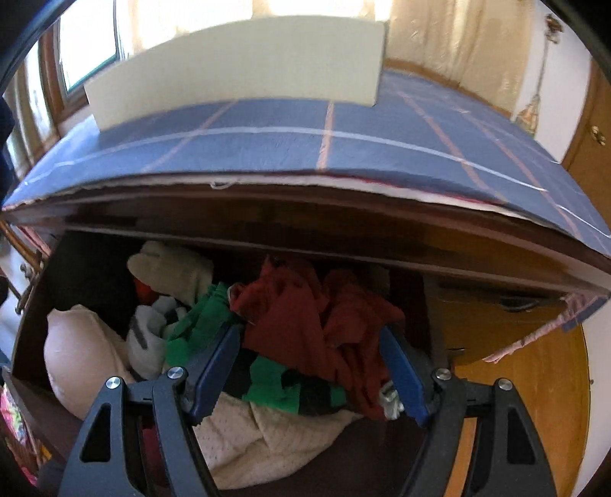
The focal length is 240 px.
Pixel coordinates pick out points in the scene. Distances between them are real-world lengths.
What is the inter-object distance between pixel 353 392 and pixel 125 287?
0.230 m

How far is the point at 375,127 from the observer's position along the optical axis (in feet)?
0.434

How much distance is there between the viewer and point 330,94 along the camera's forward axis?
0.535 ft

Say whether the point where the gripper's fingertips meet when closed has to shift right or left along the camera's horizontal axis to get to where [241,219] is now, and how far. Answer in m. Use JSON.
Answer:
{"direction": "left", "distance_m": 0.033}

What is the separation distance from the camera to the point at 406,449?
110 mm

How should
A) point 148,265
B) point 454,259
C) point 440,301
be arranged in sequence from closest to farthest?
point 454,259 → point 440,301 → point 148,265

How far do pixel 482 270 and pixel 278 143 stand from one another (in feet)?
0.464

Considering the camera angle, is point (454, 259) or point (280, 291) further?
point (280, 291)

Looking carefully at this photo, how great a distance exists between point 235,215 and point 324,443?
165 mm

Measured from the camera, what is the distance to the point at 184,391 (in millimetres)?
62

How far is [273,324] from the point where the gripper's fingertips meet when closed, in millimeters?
23

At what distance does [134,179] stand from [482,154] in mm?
232

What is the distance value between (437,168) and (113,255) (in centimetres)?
28.1

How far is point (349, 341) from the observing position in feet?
0.471

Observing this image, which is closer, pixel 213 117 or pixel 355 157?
pixel 355 157

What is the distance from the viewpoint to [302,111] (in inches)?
5.72

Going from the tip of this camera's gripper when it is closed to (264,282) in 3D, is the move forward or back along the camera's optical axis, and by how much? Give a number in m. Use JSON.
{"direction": "forward", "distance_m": 0.028}

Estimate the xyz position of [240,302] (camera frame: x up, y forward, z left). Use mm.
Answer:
(-27, 154, 46)

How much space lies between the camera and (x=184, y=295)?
19.0cm

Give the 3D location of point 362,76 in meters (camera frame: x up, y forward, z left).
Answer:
(0.152, 0.144, -0.044)

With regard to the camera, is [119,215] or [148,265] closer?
[119,215]

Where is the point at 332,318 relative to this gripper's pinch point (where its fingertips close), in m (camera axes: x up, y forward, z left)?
(0.001, 0.020, -0.015)

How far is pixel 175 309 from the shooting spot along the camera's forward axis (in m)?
0.187

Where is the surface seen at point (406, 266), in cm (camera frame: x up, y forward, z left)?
(-0.2, 13.0, -5.8)

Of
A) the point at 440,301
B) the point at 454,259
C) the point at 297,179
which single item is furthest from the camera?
the point at 440,301

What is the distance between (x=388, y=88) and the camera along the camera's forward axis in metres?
0.237

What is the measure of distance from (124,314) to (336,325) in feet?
0.696
